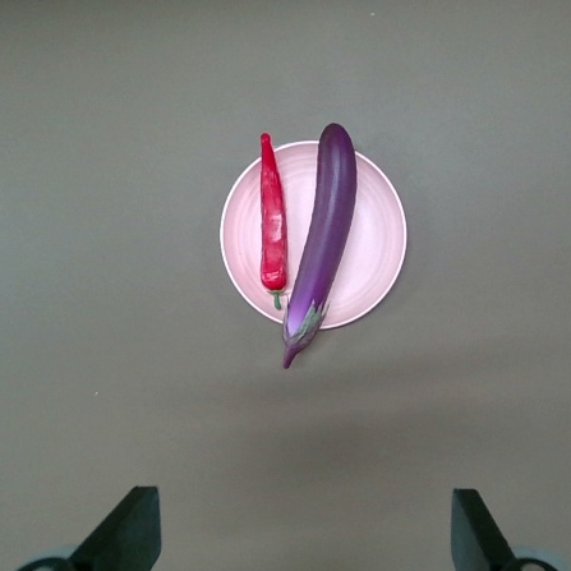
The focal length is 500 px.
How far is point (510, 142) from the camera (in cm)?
53.0
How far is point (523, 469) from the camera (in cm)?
56.8
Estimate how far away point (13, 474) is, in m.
0.586
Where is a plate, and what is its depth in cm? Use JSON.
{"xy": [376, 245], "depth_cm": 53.4}
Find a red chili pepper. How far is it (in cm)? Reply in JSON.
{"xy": [274, 213], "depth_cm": 51.5}
